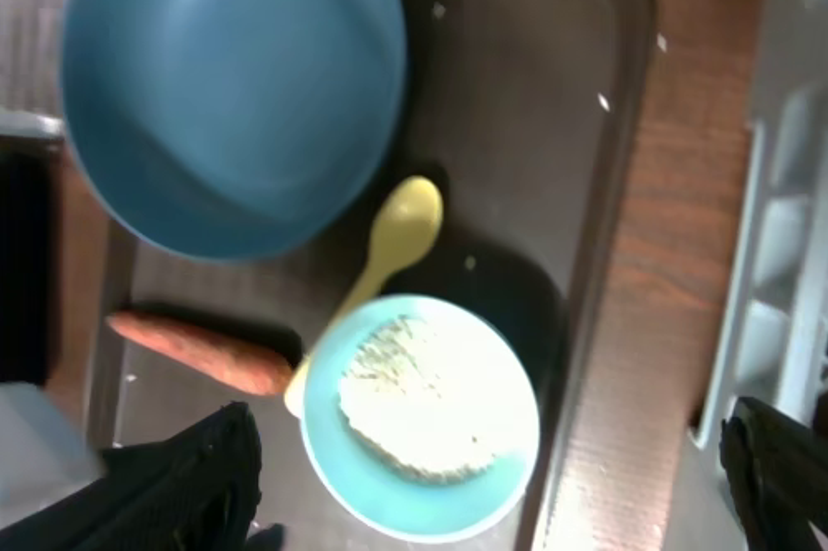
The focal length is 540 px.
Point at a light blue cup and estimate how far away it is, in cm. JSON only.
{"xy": [423, 512], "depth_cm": 27.5}
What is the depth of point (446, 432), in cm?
29.0
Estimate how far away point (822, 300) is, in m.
0.167
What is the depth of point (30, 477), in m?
0.119
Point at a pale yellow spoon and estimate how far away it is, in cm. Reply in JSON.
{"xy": [408, 222], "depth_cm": 29.0}
